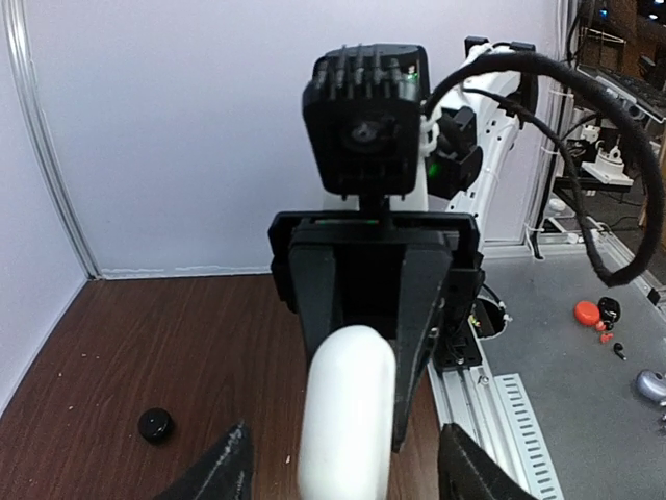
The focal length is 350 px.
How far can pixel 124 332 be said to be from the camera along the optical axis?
1.753 ft

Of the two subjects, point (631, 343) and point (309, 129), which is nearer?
point (309, 129)

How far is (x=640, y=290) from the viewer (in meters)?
0.54

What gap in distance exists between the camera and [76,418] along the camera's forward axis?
38.6 cm

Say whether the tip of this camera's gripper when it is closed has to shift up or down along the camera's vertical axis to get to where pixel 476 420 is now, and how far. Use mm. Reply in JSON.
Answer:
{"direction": "down", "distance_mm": 147}

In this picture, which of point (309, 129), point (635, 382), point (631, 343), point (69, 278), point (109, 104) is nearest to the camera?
point (309, 129)

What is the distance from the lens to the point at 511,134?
0.41 meters

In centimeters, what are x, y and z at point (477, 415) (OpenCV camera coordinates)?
(17.0, 19.5, 39.2)

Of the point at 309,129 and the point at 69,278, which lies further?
the point at 69,278

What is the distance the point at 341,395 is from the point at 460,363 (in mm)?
407

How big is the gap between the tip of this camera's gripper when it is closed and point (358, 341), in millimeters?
31

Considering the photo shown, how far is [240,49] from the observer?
1.568ft

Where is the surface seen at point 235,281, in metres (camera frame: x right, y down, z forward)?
(-0.202, 0.040, 0.643)

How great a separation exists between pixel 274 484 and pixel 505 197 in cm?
62.7

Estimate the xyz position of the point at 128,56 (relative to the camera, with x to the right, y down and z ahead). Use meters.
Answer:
(-0.376, -0.359, 0.467)

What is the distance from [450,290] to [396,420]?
7.6 cm

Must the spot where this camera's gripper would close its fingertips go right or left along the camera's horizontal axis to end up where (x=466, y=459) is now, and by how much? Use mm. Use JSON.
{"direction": "right", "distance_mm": 28}

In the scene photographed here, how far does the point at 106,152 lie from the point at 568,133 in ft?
2.92

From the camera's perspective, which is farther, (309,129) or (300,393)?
(300,393)

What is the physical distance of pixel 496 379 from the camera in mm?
432

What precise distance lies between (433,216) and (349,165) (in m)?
0.06

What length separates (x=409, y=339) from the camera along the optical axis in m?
0.12

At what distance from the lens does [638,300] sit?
517 mm

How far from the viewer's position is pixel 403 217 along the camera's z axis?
0.16 metres

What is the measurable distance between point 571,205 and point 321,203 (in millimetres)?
728

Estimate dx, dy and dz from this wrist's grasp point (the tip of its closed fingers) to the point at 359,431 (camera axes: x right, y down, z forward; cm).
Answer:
(0.4, -0.6, -0.4)

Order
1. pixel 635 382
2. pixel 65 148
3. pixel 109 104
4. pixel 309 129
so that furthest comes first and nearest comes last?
1. pixel 65 148
2. pixel 109 104
3. pixel 635 382
4. pixel 309 129
